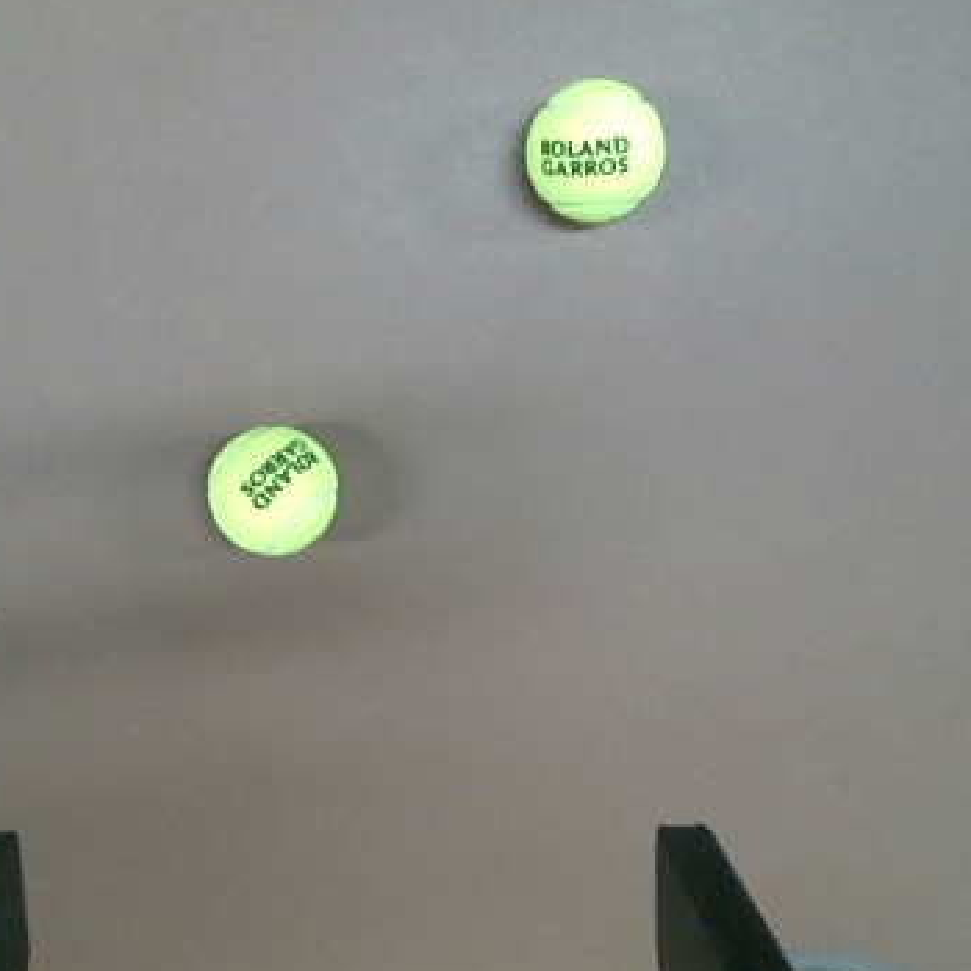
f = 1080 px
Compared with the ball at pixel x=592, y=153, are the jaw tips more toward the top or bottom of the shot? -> Bottom.
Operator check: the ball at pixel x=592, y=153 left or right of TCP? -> Right.
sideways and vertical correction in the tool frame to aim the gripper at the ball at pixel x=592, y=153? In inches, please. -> Right 3.9 inches, up 6.4 inches.
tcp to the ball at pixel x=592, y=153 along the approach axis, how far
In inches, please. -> 14.4 inches.
